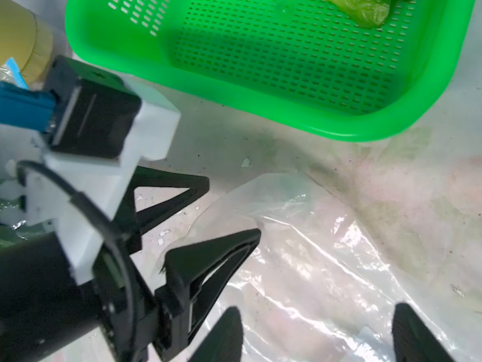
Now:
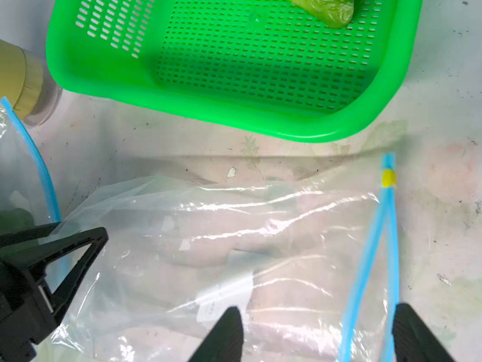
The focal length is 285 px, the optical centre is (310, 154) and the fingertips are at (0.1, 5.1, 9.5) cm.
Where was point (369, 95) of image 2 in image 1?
[410, 99]
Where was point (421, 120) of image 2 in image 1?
[445, 129]
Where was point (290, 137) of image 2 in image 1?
[321, 133]
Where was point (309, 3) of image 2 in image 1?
[343, 0]
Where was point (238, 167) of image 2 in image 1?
[253, 158]
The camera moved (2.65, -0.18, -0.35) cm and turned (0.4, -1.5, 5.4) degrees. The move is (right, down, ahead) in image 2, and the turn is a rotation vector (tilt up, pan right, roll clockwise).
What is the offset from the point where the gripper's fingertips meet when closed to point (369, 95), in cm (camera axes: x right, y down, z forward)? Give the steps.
In image 1: (410, 99)
Lens distortion: small
Corrected for the turn = (410, 99) rotated by (-0.4, 1.5, -5.4) degrees = (413, 91)
Parallax in x = 413 - 369 = 44 px
Pixels from centre = 413 - 310 = 103 px
Depth = (focal length * move right - pixels from centre * move ahead) / parallax = (285 * 2.65 - 103 * (-0.35)) / 44 = (755.25 - (-36.05)) / 44 = 791.3 / 44 = 18.0 cm
Right of the camera ~ 3.7 cm
Down from the camera ~ -3.5 cm
Offset = (right, down, depth) - fingertips = (3.7, -3.5, 18.0) - (0.1, 5.1, 9.5) = (3.6, -8.6, 8.5) cm
Between the fingers? no
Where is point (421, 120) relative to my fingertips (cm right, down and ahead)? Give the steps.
In image 1: (445, 129)
Lens distortion: small
Corrected for the turn = (445, 129) rotated by (-0.4, 1.5, -5.4) degrees = (451, 118)
Parallax in x = 451 - 421 = 30 px
Pixels from centre = 451 - 310 = 141 px
Depth = (focal length * move right - pixels from centre * move ahead) / parallax = (285 * 2.65 - 141 * (-0.35)) / 30 = (755.25 - (-49.35)) / 30 = 804.6 / 30 = 26.8 cm
Right of the camera ~ 10.4 cm
Down from the camera ~ -3.0 cm
Offset = (right, down, depth) - fingertips = (10.4, -3.0, 26.8) - (0.1, 5.1, 9.5) = (10.3, -8.1, 17.3) cm
Between the fingers? no
